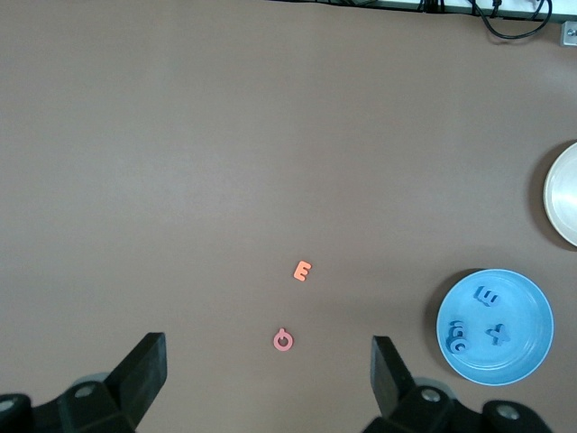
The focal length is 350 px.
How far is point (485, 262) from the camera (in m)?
0.610
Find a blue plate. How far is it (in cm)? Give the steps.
Position in the image: (496, 316)
Opposite edges: (436, 327), (553, 327)
Size in pixels = 553 − 436 = 117 px
Physical size ≈ 19.6 cm
Depth = focal length × physical size ÷ size in pixels = 350 × 19.6 ÷ 117 = 58.6 cm
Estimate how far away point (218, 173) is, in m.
0.610
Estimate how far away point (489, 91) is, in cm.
60.8
